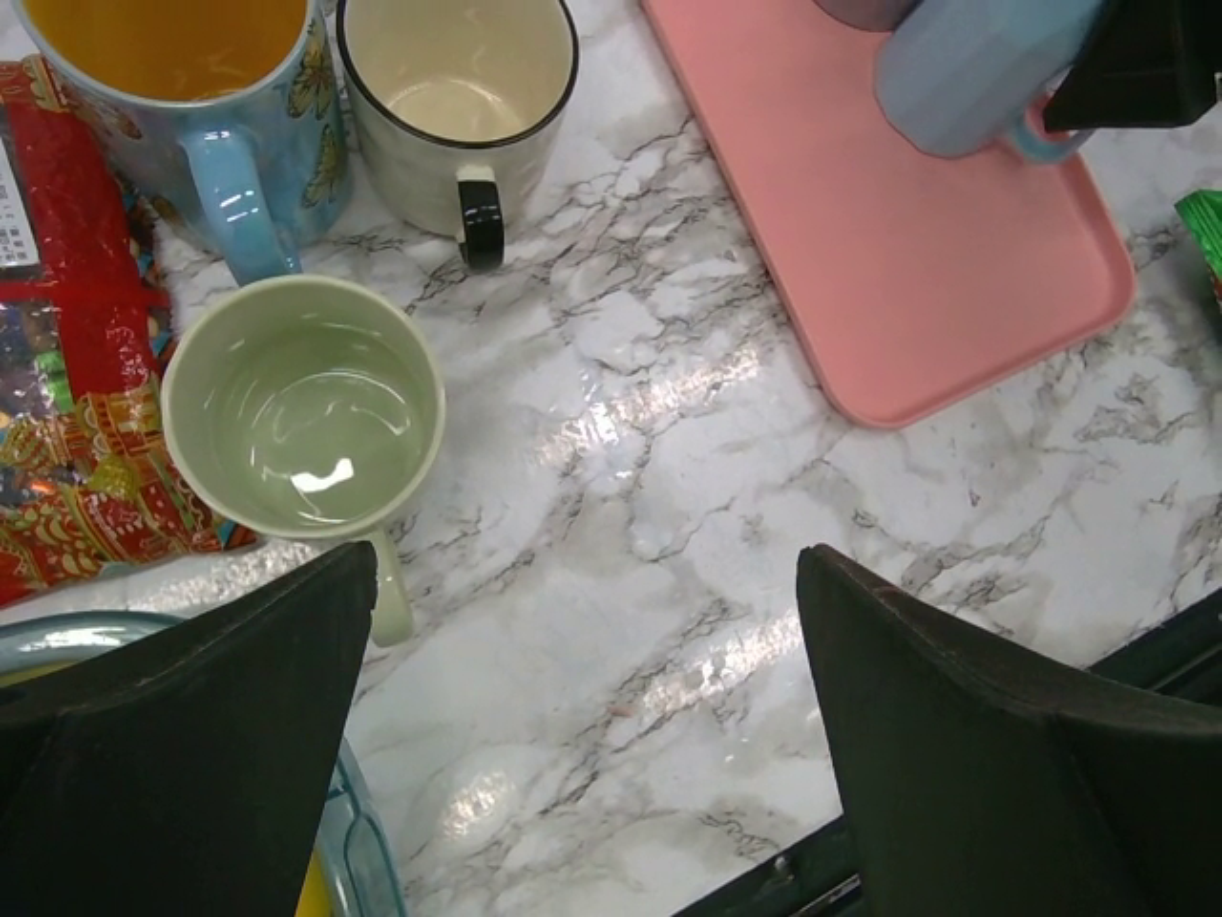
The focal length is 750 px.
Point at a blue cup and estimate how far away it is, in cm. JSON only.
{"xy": [243, 170], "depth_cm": 23.3}
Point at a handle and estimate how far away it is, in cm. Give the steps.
Location: (256, 253)
Edges: (208, 220), (262, 196)
Apparent span = √((262 - 208)² + (220 - 196)²) = 59 px
True span ≈ 1.8 cm
Depth = focal length · true span / apparent span = 750 · 1.8 / 59 = 22.9 cm
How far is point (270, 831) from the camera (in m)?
0.104
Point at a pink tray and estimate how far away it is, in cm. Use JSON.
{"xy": [930, 276], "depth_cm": 41.1}
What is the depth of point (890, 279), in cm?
40.5
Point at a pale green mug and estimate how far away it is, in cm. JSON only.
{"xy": [302, 396], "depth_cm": 32.1}
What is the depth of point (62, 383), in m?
0.270
